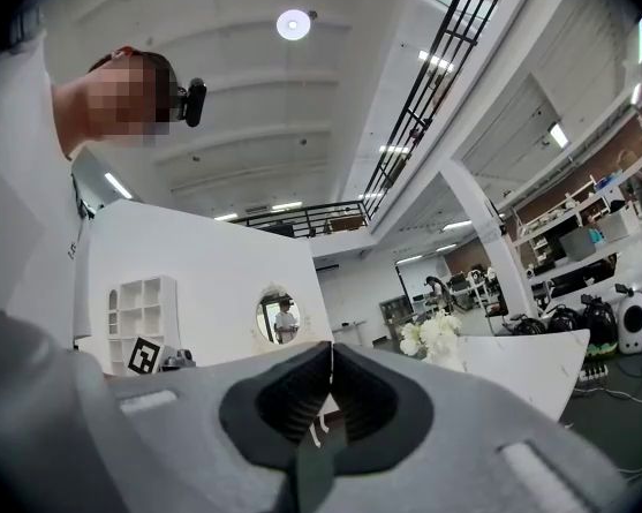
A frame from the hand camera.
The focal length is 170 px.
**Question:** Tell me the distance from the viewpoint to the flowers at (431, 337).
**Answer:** Roughly 0.34 m.

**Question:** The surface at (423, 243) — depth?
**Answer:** 5.65 m from the camera.

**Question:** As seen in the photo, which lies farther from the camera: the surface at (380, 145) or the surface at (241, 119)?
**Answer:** The surface at (380, 145) lies farther out.

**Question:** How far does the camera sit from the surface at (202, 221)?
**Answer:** Around 2.12 m.

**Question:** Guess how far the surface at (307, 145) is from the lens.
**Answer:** It's 5.26 m away.

